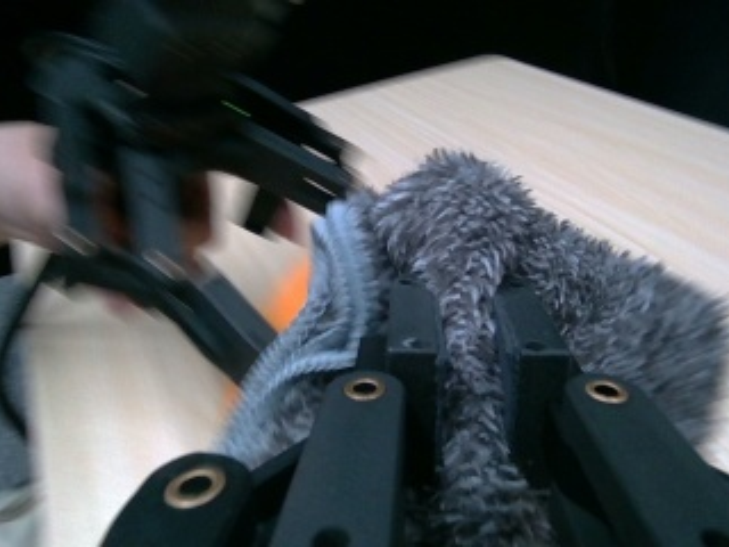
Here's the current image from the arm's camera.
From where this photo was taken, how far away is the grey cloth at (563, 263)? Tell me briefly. The distance between the lens and the grey cloth at (563, 263) is 3.7 in.
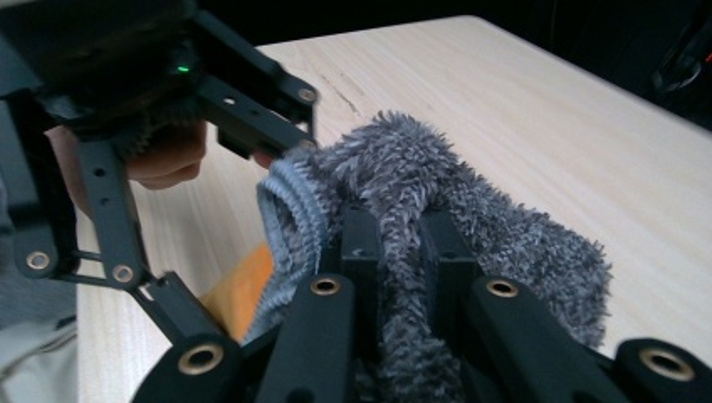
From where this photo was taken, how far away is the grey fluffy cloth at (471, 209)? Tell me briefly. The distance between the lens and the grey fluffy cloth at (471, 209) is 4.0 in.
